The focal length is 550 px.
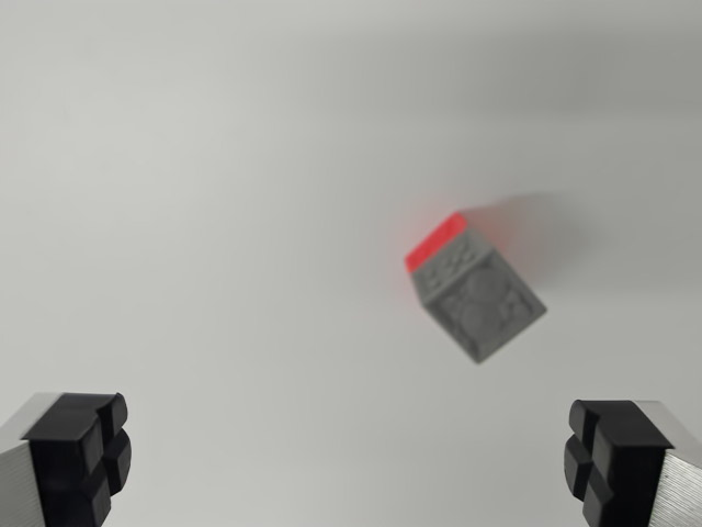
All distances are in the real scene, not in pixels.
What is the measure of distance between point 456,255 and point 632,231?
0.548 ft

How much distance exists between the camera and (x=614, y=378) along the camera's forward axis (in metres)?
0.47

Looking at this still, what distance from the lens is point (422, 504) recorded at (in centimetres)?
50.1

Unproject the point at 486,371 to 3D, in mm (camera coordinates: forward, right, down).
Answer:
(464, 106, 89)

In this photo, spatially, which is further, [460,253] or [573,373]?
[573,373]

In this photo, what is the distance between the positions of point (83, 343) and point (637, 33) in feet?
1.54

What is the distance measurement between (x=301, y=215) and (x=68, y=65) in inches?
7.36

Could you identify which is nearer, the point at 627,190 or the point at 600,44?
the point at 600,44

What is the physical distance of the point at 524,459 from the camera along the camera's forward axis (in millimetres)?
491

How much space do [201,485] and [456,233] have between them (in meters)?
0.32

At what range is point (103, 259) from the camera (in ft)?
1.39

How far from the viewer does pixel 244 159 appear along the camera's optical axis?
0.41 metres

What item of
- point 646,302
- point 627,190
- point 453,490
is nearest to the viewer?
point 627,190

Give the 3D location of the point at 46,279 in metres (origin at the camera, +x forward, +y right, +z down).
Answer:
(0.428, -0.240, 0.011)

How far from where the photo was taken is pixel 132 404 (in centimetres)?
46.3

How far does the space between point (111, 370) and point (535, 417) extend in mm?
356

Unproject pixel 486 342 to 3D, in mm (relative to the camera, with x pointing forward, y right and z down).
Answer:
(336, 77, 46)

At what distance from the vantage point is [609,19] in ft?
1.25

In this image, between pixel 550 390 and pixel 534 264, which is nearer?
pixel 534 264

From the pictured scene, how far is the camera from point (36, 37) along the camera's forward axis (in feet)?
1.23

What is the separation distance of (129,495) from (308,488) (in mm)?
156

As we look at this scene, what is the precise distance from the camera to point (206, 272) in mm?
430

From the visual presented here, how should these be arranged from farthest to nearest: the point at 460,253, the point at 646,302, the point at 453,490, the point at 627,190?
the point at 453,490 > the point at 646,302 > the point at 627,190 > the point at 460,253
